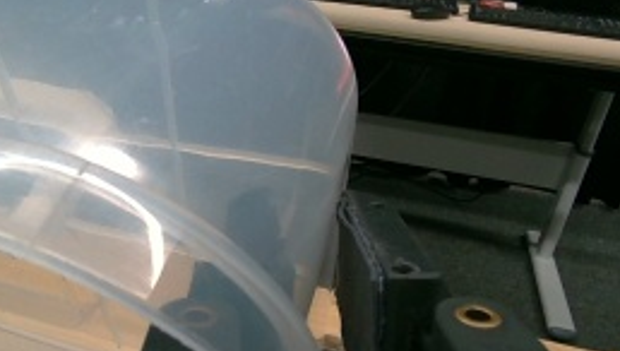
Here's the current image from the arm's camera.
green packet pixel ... Green packet not visible
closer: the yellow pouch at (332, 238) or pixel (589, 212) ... Not in frame
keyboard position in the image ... (549, 22)
